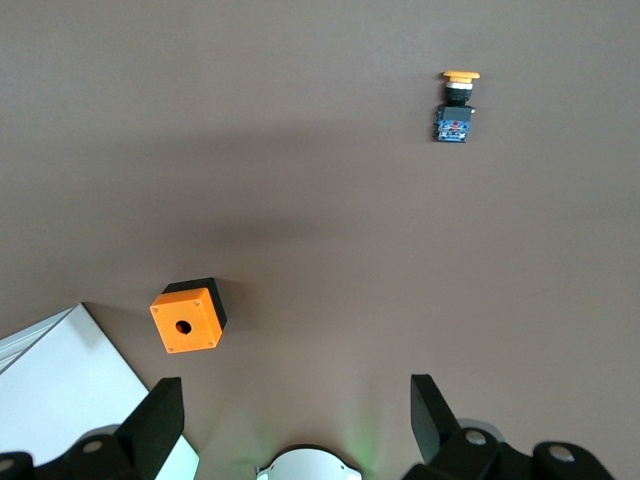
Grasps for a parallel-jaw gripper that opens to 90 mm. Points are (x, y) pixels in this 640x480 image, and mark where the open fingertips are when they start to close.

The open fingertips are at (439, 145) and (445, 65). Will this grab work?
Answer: Yes

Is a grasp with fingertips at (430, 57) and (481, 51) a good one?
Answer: No

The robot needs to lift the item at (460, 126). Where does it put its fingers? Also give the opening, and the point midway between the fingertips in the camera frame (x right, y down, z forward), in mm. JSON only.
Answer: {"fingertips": [[428, 105], [477, 108]], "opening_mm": 57, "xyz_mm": [155, -160, 456]}

